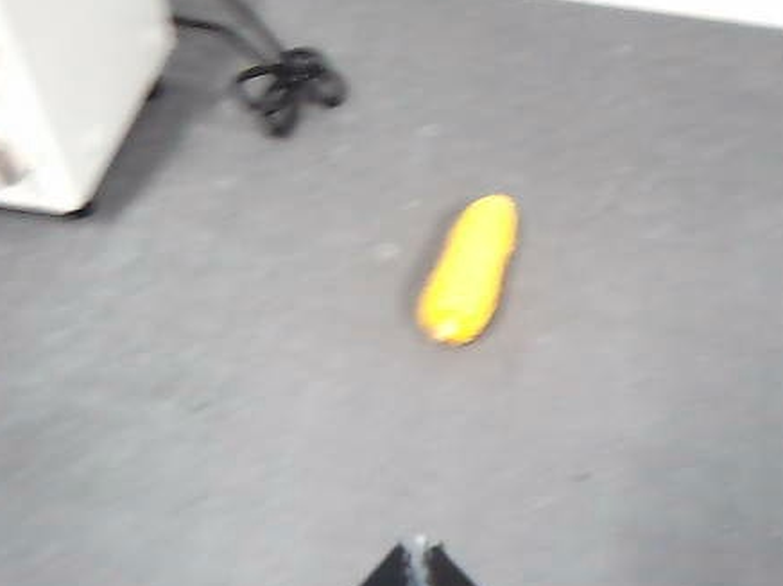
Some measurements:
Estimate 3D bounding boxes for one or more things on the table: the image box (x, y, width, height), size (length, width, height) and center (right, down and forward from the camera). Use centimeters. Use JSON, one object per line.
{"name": "yellow corn cob", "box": [416, 194, 102, 150], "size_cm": [12.5, 4.7, 3.6], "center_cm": [5.7, -1.3, 57.2]}

